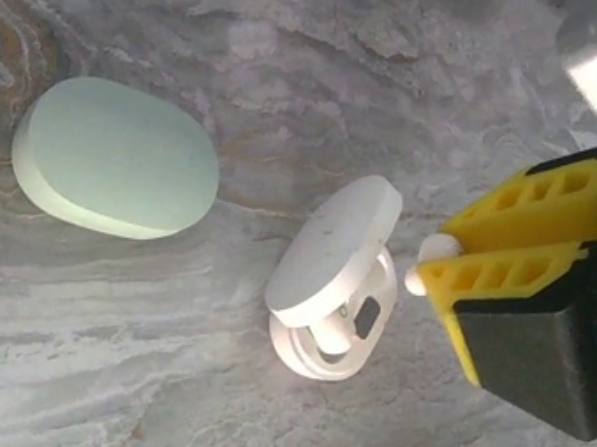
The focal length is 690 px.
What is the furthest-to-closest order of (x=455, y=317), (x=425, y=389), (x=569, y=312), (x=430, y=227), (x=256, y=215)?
(x=430, y=227) → (x=425, y=389) → (x=256, y=215) → (x=455, y=317) → (x=569, y=312)

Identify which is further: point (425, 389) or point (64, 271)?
point (425, 389)

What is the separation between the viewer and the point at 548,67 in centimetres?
39.3

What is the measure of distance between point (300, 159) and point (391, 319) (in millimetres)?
75

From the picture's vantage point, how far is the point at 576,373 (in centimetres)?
17.8

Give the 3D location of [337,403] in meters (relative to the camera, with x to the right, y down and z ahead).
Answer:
(0.014, 0.067, 0.257)

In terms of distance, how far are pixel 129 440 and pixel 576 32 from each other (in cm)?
16.3

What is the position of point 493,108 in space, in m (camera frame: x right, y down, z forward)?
(0.098, -0.058, 0.353)

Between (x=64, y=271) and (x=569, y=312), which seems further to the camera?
(x=64, y=271)

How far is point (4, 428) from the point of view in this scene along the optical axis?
0.185 meters

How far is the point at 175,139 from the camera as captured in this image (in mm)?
204

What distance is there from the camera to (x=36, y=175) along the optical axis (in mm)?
181

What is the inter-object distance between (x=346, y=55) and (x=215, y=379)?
0.482 ft

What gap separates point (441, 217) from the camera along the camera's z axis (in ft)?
1.024

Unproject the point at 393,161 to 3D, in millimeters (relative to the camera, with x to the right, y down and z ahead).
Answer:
(41, -27, 300)

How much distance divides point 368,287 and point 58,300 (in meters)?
0.109

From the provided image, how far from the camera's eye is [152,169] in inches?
7.78

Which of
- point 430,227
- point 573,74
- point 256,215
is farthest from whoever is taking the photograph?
point 430,227

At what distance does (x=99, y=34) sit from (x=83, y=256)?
0.242ft

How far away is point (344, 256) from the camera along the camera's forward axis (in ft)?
0.676

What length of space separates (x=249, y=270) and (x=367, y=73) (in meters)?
0.109

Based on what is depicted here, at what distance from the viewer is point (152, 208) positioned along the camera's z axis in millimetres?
197
